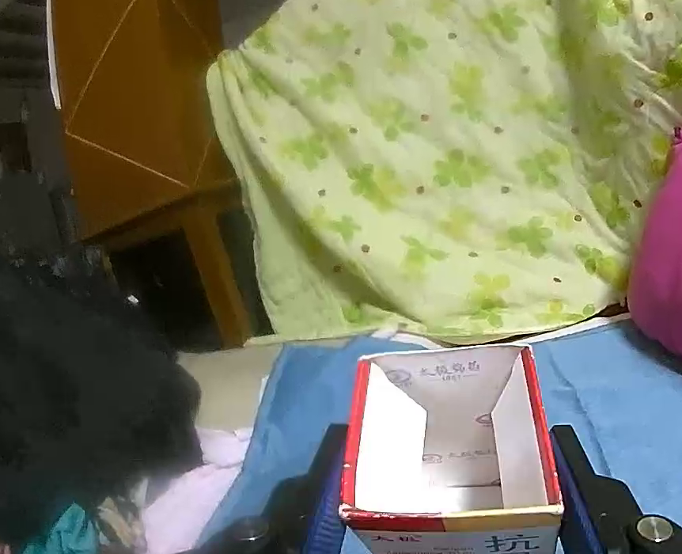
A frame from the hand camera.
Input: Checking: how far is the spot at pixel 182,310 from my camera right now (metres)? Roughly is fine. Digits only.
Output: 1.19
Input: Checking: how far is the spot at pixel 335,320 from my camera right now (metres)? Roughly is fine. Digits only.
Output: 1.21
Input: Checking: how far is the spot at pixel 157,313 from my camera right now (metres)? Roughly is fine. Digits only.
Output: 1.20
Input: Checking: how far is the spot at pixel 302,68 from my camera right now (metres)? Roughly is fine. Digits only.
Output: 1.17
